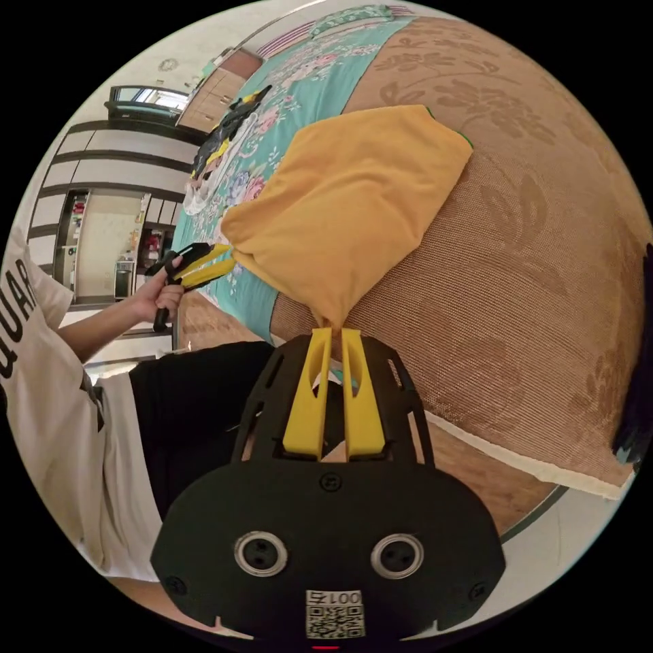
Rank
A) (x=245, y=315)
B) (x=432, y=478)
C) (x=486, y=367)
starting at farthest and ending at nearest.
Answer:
1. (x=245, y=315)
2. (x=486, y=367)
3. (x=432, y=478)

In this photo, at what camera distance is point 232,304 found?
1.160 ft

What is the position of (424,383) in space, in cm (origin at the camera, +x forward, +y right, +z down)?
(16.9, 9.4, 4.9)

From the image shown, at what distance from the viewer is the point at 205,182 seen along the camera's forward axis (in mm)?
520

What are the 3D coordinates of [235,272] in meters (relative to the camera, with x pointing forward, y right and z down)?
(0.344, -0.186, -0.122)

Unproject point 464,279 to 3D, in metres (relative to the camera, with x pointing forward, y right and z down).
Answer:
(0.155, 0.133, -0.052)

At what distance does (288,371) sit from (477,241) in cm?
20.9

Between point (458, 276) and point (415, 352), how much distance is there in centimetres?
8.8

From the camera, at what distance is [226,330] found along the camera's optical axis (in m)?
1.613

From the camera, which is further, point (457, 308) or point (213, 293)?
point (213, 293)

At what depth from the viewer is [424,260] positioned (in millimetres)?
175

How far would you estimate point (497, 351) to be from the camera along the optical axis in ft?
0.451

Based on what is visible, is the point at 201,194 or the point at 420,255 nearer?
the point at 420,255

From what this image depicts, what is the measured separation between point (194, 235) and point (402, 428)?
825 millimetres

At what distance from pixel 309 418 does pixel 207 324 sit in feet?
7.483

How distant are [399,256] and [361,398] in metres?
0.153

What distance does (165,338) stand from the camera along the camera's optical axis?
247.0 cm

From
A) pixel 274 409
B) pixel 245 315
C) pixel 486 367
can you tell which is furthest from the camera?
pixel 245 315

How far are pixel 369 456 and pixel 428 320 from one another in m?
0.151

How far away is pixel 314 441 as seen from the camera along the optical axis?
0.061m

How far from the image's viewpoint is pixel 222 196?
1.415 feet

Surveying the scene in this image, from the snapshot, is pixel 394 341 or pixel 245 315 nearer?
pixel 394 341

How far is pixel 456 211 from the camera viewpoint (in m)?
0.152
